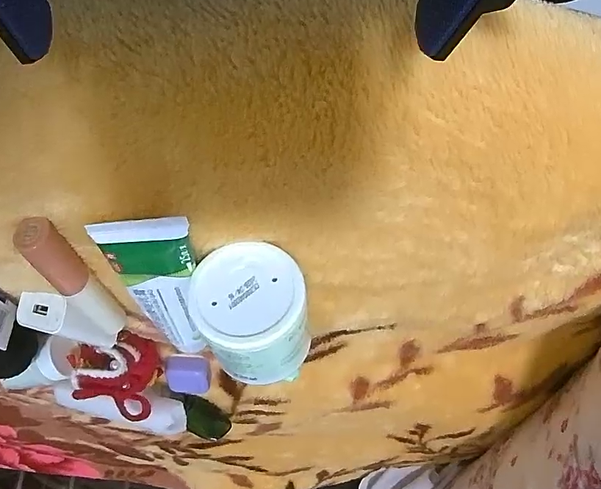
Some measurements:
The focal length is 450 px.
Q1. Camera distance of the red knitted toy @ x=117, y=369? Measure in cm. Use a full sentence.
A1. Along the camera's viewing axis, the red knitted toy @ x=117, y=369 is 26.0 cm out.

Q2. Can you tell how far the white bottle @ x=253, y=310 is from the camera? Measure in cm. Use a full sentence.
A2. The range from the camera to the white bottle @ x=253, y=310 is 16.9 cm.

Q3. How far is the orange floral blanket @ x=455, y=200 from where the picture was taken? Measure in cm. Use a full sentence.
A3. The distance between the lens and the orange floral blanket @ x=455, y=200 is 16.2 cm.

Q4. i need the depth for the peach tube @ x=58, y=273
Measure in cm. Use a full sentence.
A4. The image puts the peach tube @ x=58, y=273 at a depth of 16.8 cm.

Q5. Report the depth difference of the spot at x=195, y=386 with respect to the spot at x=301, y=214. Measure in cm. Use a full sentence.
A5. The distance from the camera to the spot at x=195, y=386 exceeds that to the spot at x=301, y=214 by 14.6 cm.

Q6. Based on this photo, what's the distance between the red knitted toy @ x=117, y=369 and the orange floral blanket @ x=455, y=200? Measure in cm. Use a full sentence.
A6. The direct distance between the red knitted toy @ x=117, y=369 and the orange floral blanket @ x=455, y=200 works out to 21.9 cm.

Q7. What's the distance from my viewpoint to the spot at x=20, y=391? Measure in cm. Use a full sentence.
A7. Measured from the camera, the spot at x=20, y=391 is 38.4 cm away.

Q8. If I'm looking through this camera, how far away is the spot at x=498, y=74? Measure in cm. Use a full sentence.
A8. Looking through the camera, the spot at x=498, y=74 is about 13.4 cm away.

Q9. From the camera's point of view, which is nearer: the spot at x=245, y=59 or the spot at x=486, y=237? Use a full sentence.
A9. The spot at x=245, y=59 and the spot at x=486, y=237 differ in depth, and the closer of them is the spot at x=245, y=59.

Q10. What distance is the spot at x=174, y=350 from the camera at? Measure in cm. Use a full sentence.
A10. Relative to the camera, the spot at x=174, y=350 sits at a depth of 30.6 cm.

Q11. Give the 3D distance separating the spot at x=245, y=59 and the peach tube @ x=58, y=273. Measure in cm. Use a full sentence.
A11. A string stretched from the spot at x=245, y=59 to the peach tube @ x=58, y=273 would measure 11.7 cm.

